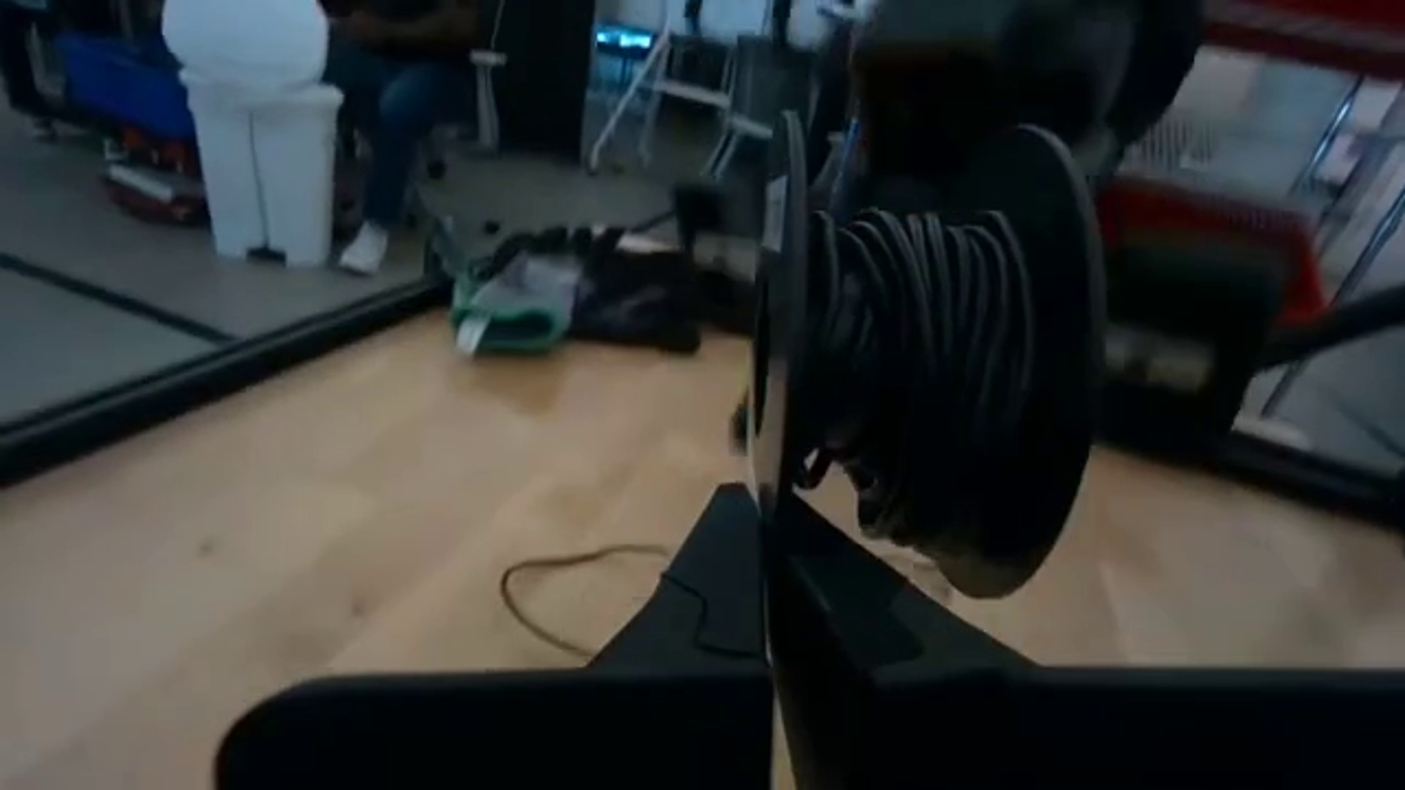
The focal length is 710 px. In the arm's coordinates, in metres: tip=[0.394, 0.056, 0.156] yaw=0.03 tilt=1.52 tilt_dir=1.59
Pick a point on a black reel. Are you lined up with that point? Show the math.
Black reel: pixel (929, 343)
Spot straight below the gripper: (772, 524)
Offset right in the image ≈ 0.015 m
Offset up in the image ≈ 0.004 m
Image right, in the arm's axes = (cos(yaw), sin(yaw)) = (cos(0.03), sin(0.03)) = (1.000, 0.030)
Image up, in the arm's axes = (-sin(yaw), cos(yaw)) = (-0.030, 1.000)
Move = offset right × image right + offset up × image up = 0.015 × (1.000, 0.030) + 0.004 × (-0.030, 1.000) = (0.015, 0.004) m
New position = tip + move = (0.394, 0.056) + (0.015, 0.004) = (0.409, 0.060) m
Length of the move = √(0.015² + 0.004²) = 0.016 m
Lined up (within 0.02 m)? 0.016 < 0.02, so yes
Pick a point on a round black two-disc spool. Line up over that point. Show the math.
Round black two-disc spool: pixel (993, 562)
Spot straight below the gripper: (772, 524)
Offset right in the image ≈ 0.031 m
Offset up in the image ≈ -0.007 m
Image right, in the arm's axes = (cos(yaw), sin(yaw)) = (cos(0.03), sin(0.03)) = (1.000, 0.030)
Image up, in the arm's axes = (-sin(yaw), cos(yaw)) = (-0.030, 1.000)
Move = offset right × image right + offset up × image up = 0.031 × (1.000, 0.030) + (-0.007) × (-0.030, 1.000) = (0.031, -0.006) m
New position = tip + move = (0.394, 0.056) + (0.031, -0.006) = (0.425, 0.050) m
Length of the move = √(0.031² + (-0.006)²) = 0.032 m
Lined up before moving (within 0.02 m)? 0.032 ≥ 0.02, so no
